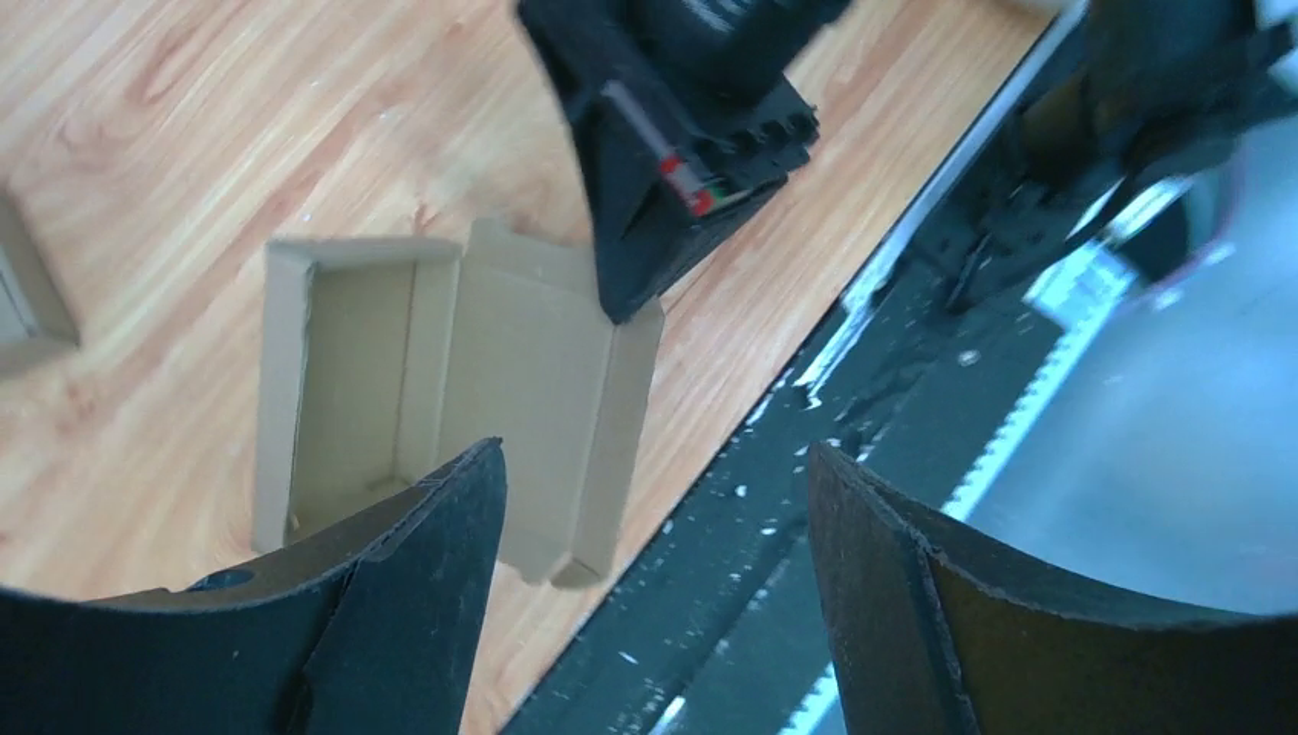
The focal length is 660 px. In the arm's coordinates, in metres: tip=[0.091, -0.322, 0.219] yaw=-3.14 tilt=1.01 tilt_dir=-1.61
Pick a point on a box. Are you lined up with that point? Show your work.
Box: pixel (440, 345)
Spot straight below the gripper: (629, 450)
Gap right in the picture ≈ -0.091 m
Gap up in the picture ≈ 0.048 m
Picture right, in the arm's axes = (cos(yaw), sin(yaw)) = (cos(-3.14), sin(-3.14)) = (-1.000, -0.002)
Picture up, in the arm's axes = (-sin(yaw), cos(yaw)) = (0.002, -1.000)
Move = gap right · picture right + gap up · picture up = -0.091 · (-1.000, -0.002) + 0.048 · (0.002, -1.000) = (0.091, -0.048) m
Target = tip + move = (0.091, -0.322) + (0.091, -0.048) = (0.182, -0.370) m
Distance to move = √(0.091² + (-0.048)²) = 0.103 m
Lined up (within 0.02 m)? 0.103 ≥ 0.02, so no
